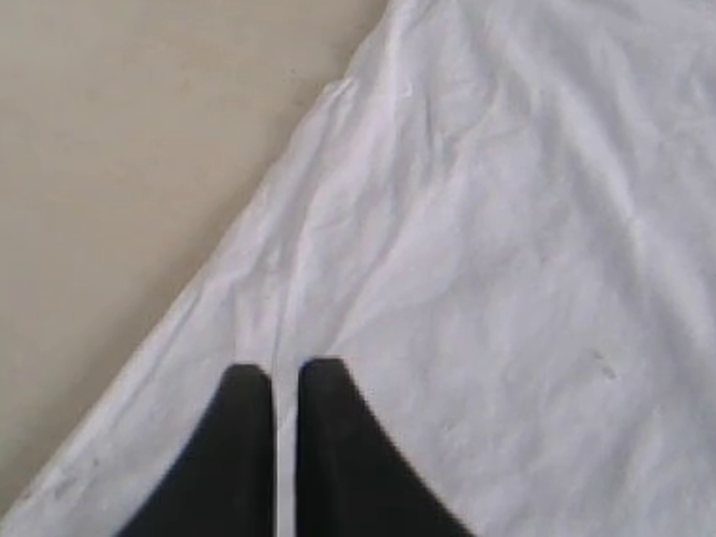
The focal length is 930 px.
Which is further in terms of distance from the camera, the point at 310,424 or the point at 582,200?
the point at 582,200

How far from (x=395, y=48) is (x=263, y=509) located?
1.428 feet

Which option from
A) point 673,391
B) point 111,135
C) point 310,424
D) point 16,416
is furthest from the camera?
point 111,135

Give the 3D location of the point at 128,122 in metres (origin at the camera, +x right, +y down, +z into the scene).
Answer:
(-0.139, -0.088, 0.551)

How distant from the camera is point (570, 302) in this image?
0.393 meters

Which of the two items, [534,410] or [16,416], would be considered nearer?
[534,410]

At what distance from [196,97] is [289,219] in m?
0.128

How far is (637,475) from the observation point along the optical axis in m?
0.351

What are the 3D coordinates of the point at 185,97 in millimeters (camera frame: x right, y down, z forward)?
(-103, -102, 546)

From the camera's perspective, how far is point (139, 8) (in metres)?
0.612

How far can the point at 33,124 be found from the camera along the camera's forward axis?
22.90 inches

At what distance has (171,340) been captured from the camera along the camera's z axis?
1.453 ft

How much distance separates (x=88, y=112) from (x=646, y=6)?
327 millimetres

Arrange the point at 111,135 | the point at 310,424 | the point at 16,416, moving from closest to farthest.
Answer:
1. the point at 310,424
2. the point at 16,416
3. the point at 111,135

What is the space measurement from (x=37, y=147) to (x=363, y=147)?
0.226m

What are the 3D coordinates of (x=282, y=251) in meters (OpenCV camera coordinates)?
(-0.037, -0.008, 0.452)

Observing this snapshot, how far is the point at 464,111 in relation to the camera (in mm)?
463

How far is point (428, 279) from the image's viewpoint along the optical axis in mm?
420

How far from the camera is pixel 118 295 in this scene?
18.83 inches

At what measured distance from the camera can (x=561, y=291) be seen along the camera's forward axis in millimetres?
397

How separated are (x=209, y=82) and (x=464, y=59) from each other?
0.515 ft

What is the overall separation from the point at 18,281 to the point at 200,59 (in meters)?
0.171
